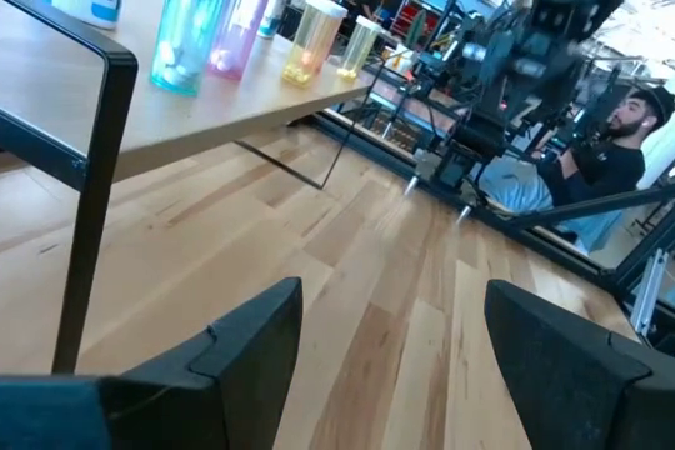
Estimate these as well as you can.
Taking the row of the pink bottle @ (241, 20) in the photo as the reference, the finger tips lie below it.
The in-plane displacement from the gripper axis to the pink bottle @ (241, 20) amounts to 8 cm left and 9 cm up.
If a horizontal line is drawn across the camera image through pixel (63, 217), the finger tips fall below it.
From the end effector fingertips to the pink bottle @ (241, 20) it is 20 cm.
